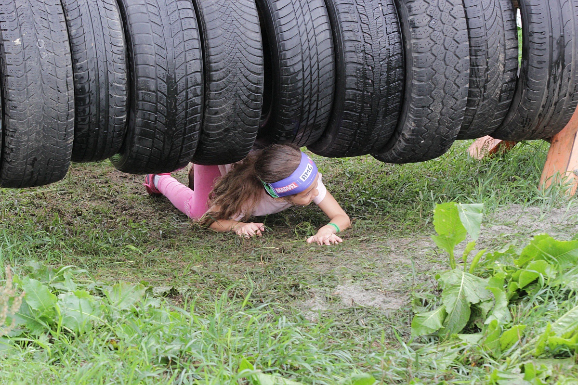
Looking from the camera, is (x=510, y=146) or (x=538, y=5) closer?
(x=538, y=5)

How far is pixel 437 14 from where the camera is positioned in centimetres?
607

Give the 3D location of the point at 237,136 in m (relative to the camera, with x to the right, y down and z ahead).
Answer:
(-0.29, -0.31, 6.05)

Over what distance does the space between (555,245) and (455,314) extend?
1.92ft

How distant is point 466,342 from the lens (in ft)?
13.3

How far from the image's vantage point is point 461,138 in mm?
7145

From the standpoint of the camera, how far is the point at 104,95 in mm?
5457

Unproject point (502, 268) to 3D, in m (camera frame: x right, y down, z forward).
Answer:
(0.89, 0.32, 4.53)

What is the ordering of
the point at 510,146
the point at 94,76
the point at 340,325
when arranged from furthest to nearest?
the point at 510,146
the point at 94,76
the point at 340,325

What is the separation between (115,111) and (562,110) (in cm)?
296

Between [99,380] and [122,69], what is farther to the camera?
[122,69]

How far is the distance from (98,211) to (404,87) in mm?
2864

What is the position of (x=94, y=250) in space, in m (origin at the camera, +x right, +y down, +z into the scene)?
(-1.17, 0.35, 6.50)

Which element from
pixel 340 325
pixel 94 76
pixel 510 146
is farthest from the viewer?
pixel 510 146

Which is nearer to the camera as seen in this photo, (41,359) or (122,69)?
(41,359)

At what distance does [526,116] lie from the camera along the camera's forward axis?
22.5 feet

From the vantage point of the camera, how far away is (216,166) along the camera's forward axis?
808 cm

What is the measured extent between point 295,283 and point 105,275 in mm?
1031

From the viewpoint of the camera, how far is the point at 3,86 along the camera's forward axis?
16.6 feet

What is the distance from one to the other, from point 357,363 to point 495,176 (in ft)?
13.5

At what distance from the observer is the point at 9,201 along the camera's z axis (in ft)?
26.6

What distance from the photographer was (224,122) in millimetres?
5895

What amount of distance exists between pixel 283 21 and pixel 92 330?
234 cm
